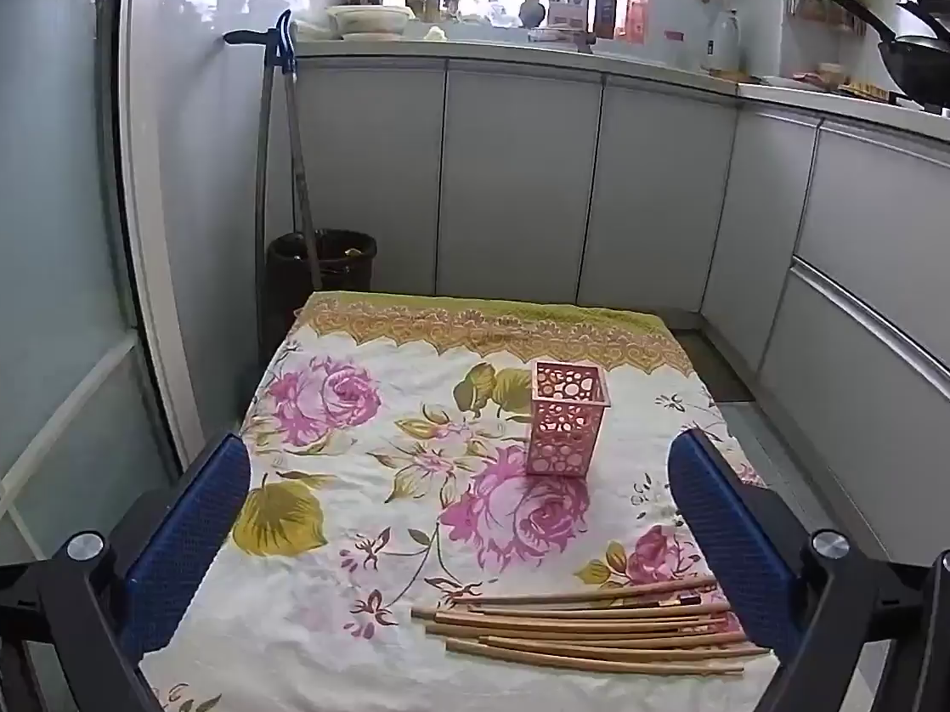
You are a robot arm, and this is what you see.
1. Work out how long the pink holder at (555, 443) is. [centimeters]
12.0 cm
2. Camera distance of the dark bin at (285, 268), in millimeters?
1130 mm
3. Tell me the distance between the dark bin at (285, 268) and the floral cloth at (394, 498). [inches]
30.3 in
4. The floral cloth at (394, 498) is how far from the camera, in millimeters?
484 mm
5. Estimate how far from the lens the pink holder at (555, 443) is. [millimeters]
512 mm
